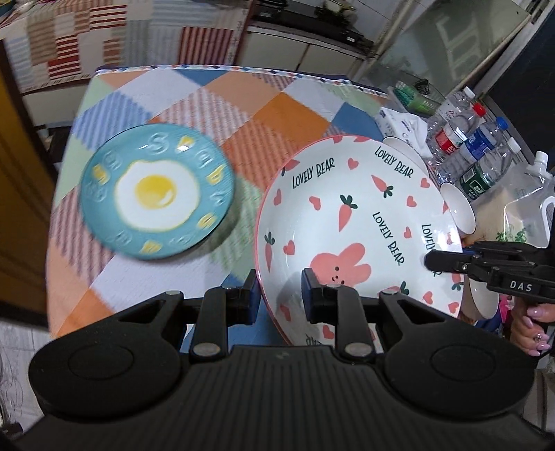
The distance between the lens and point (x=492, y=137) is 38.6 cm.
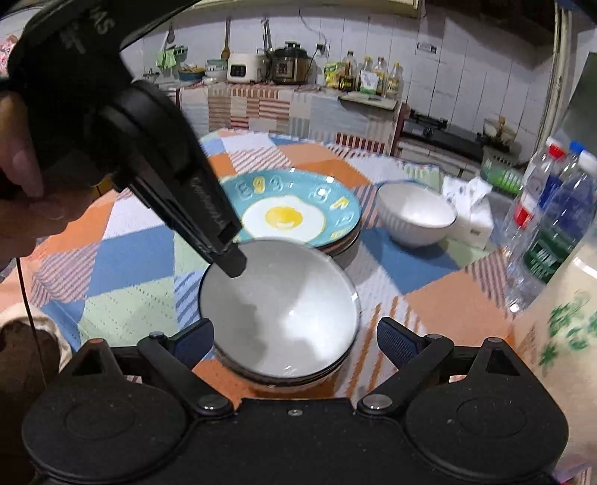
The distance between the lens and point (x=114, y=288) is 28.9 cm.
